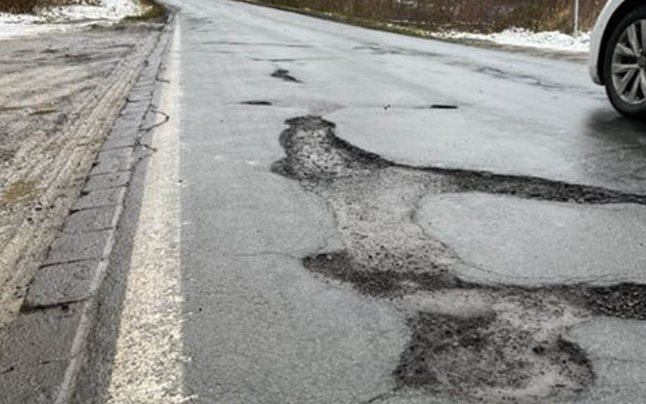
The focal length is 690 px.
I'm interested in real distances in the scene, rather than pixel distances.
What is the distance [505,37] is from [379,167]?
14.4 meters

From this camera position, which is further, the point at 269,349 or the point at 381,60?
the point at 381,60

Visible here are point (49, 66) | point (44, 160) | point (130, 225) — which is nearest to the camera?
point (130, 225)

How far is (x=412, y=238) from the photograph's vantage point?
9.59 ft

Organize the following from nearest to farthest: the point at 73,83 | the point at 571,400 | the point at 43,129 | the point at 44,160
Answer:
1. the point at 571,400
2. the point at 44,160
3. the point at 43,129
4. the point at 73,83

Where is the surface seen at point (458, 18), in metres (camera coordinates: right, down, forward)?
(4.35, -5.91, 21.86)

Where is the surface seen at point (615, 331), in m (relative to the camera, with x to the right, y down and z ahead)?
(0.91, 0.41, 2.13)

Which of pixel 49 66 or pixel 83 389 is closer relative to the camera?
pixel 83 389

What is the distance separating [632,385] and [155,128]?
4132mm

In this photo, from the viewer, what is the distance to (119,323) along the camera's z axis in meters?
2.25

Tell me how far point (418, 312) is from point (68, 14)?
21.2m

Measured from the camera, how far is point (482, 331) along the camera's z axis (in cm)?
214

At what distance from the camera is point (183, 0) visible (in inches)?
1396

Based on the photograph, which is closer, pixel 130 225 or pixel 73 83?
pixel 130 225

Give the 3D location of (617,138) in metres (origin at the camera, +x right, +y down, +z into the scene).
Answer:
(2.05, -0.44, 4.70)

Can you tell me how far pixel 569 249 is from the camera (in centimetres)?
277

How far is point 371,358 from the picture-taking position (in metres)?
2.01

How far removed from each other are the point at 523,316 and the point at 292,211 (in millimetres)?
1369

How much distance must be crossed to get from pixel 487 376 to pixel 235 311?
0.86m

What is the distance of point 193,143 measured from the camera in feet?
15.4

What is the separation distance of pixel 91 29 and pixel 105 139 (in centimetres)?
1264

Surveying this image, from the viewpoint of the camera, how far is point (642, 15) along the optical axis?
198 inches

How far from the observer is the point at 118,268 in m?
2.69
